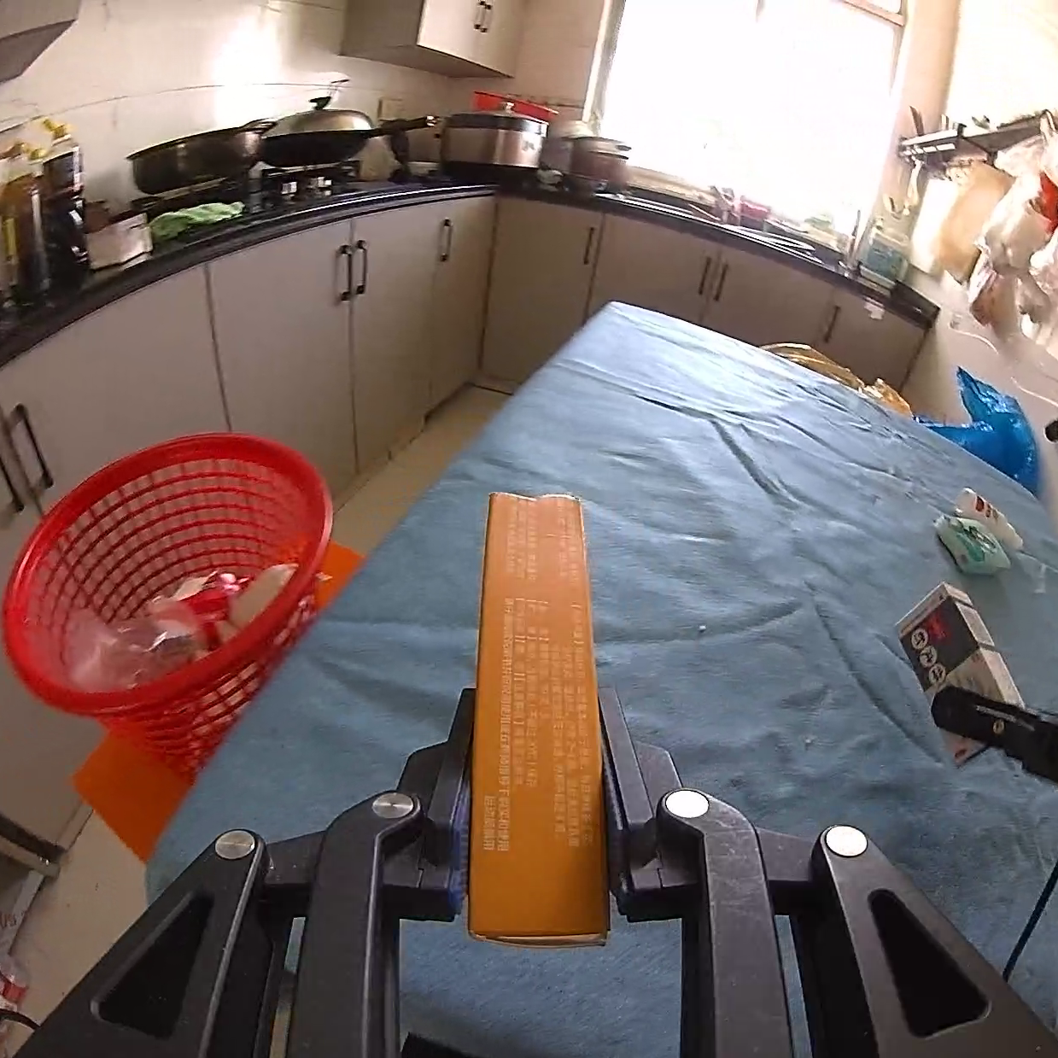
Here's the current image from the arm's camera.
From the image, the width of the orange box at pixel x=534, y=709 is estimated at 2 centimetres.
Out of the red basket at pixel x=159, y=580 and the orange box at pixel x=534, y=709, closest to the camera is the orange box.
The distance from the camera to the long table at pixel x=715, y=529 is 30 centimetres.
